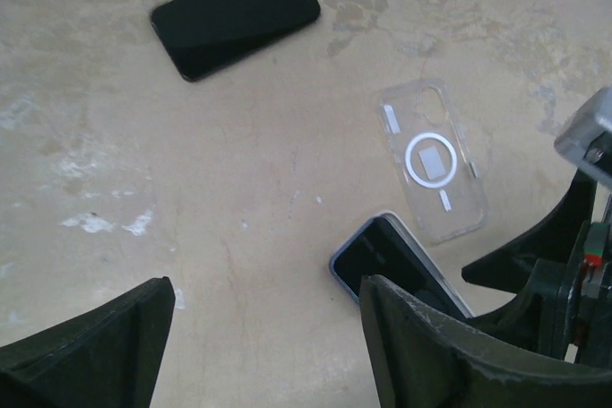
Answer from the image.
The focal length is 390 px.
* **fingers to the dark phone at 211,31 forward along the approach axis (millimetres):** 272
* **the dark phone at 211,31 horizontal side vs hand:** left
